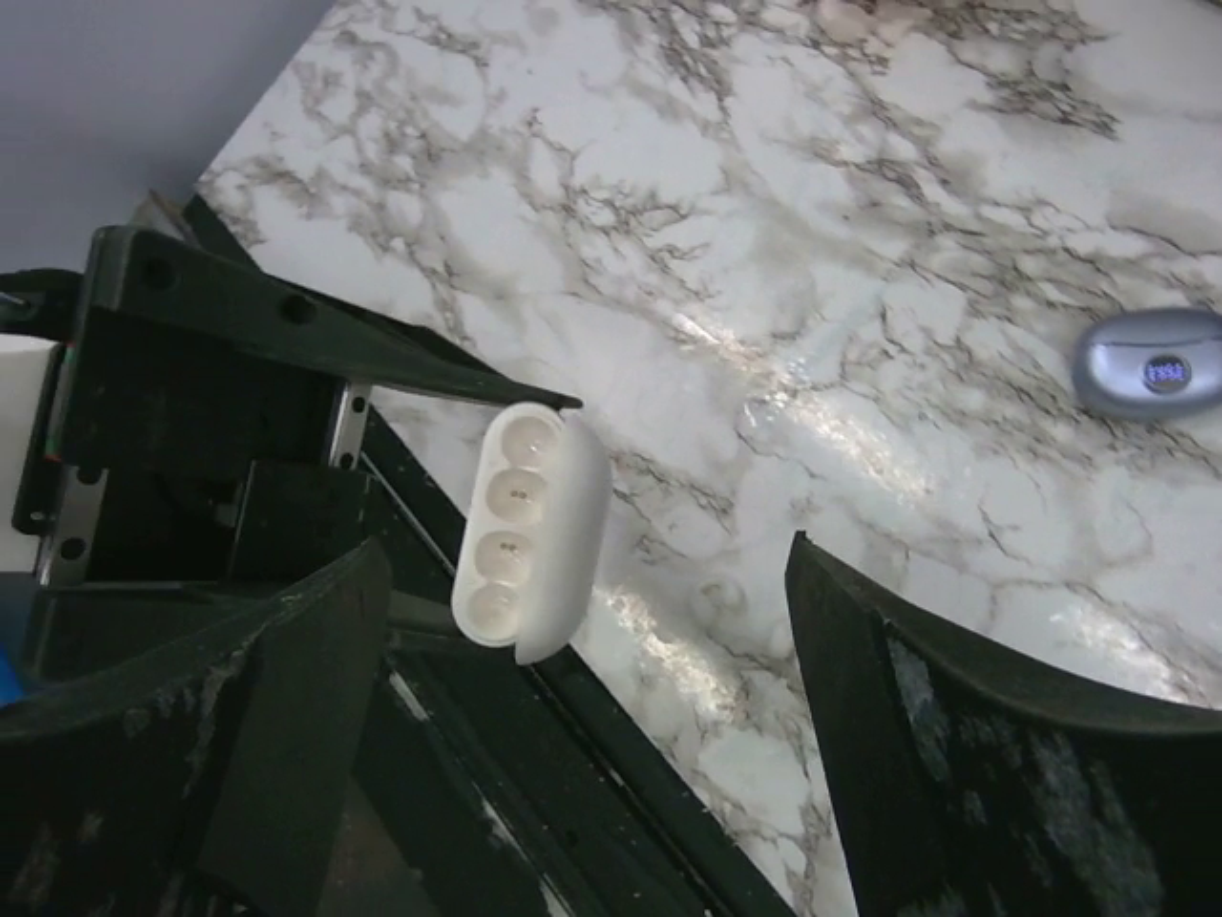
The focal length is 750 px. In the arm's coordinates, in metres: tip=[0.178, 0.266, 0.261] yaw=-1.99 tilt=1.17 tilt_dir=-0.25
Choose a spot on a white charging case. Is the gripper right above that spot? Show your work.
White charging case: at (537, 520)
Spot straight below the gripper: (793, 620)
Error right in the image ≈ -0.032 m
Error up in the image ≈ 0.018 m
Image right, in the arm's axes = (cos(yaw), sin(yaw)) = (cos(-1.99), sin(-1.99)) = (-0.407, -0.913)
Image up, in the arm's axes = (-sin(yaw), cos(yaw)) = (0.913, -0.407)
Move = error right × image right + error up × image up = -0.032 × (-0.407, -0.913) + 0.018 × (0.913, -0.407) = (0.029, 0.022) m
New position = tip + move = (0.178, 0.266) + (0.029, 0.022) = (0.207, 0.288) m
Length of the move = √(0.029² + 0.022²) = 0.036 m
Lined up (within 0.02 m)? 0.036 ≥ 0.02, so no
